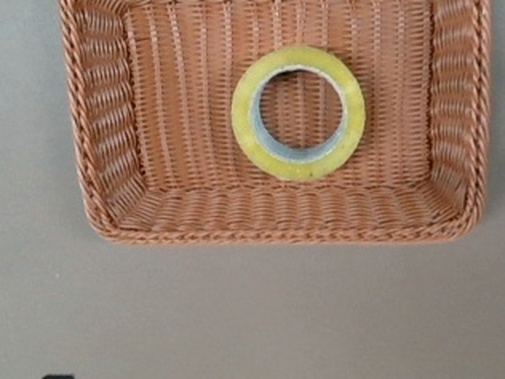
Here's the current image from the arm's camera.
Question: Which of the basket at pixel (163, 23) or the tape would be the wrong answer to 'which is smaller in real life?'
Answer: the basket

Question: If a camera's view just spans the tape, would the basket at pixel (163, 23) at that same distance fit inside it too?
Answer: no

